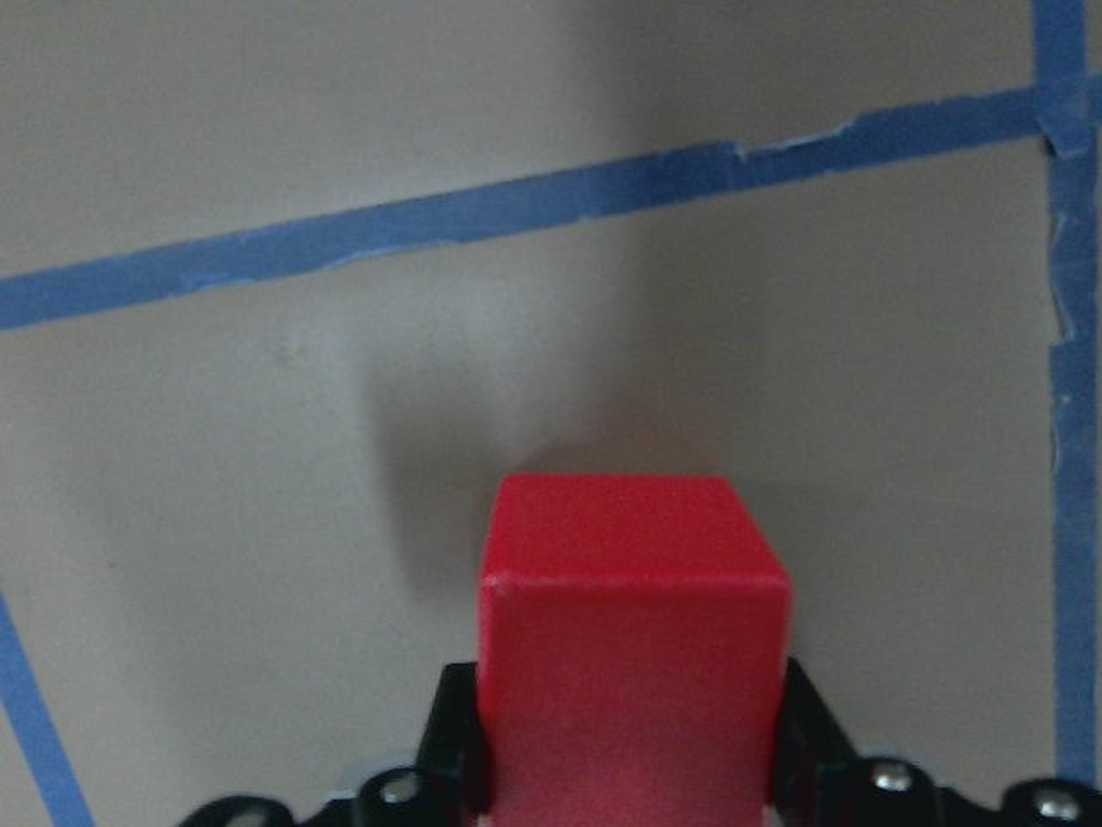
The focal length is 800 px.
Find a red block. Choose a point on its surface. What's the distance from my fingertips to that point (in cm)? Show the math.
Where the fingertips would meet: at (617, 702), depth ≈ 16.0 cm
Red block: at (637, 595), depth ≈ 12.5 cm
Ahead = object depth − fingertip depth = 12.5 − 16.0 = -3.5 cm
Right of the fingertips ≈ 0.1 cm
Down from the fingertips ≈ -3.0 cm
Straight-line distance = √(ahead² + right² + down²) = √((-3.5)² + 0.1² + (-3.0)²) = 4.6 cm
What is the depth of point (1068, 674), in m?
0.187
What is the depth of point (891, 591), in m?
0.182
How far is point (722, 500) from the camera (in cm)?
15.6
